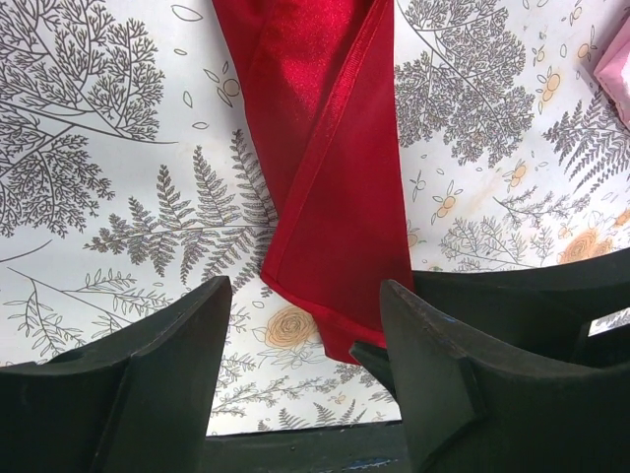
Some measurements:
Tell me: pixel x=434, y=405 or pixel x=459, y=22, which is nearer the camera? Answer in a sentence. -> Looking at pixel x=434, y=405 and pixel x=459, y=22, the camera sits closer to pixel x=434, y=405.
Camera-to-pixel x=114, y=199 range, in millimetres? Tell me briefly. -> The z-distance from the camera to pixel x=114, y=199 is 173 mm.
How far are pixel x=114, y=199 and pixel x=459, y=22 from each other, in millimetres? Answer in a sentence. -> The actual distance between pixel x=114, y=199 and pixel x=459, y=22 is close to 188 mm.
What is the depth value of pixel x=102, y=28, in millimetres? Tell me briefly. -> The camera's distance to pixel x=102, y=28 comes out to 139 mm.
